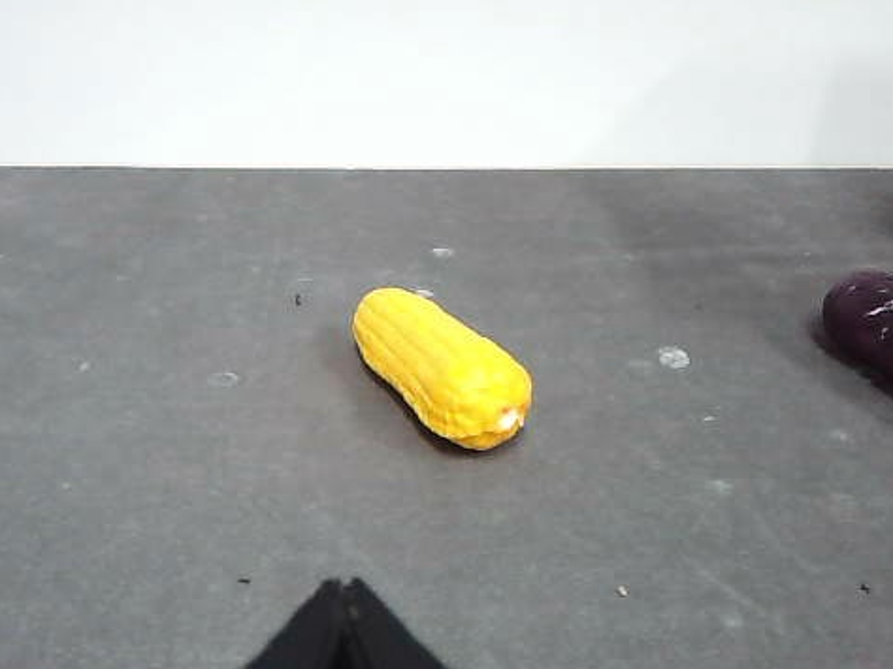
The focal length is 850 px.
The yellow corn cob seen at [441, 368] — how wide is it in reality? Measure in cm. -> Just about 4.9 centimetres.
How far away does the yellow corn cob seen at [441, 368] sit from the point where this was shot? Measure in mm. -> Approximately 369 millimetres.
